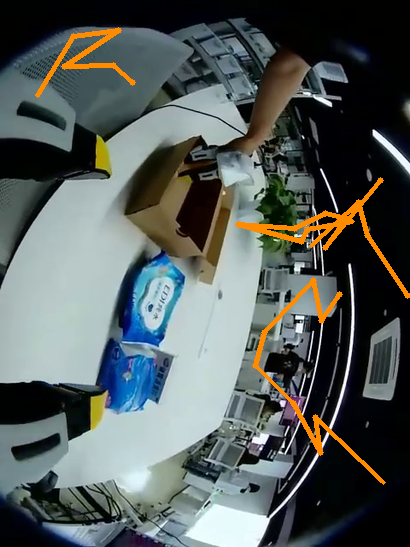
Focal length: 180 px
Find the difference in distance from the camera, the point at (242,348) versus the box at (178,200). Along the viewing axis, the point at (242,348) lies beyond the box at (178,200) by 57.5 centimeters.
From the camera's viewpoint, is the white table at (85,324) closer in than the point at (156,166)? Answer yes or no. Yes.
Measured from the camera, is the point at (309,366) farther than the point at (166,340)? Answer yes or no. Yes.
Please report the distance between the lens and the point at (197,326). The camera's distance to the point at (197,326) comes out to 54.8 centimeters.
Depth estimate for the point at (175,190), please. The distance from the camera to the point at (175,190) is 41.8 centimeters.
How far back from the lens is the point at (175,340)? The z-distance from the camera to the point at (175,340) is 45.6 centimeters.
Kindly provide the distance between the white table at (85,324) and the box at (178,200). Between the white table at (85,324) and the box at (178,200), the distance is 35.9 centimeters.
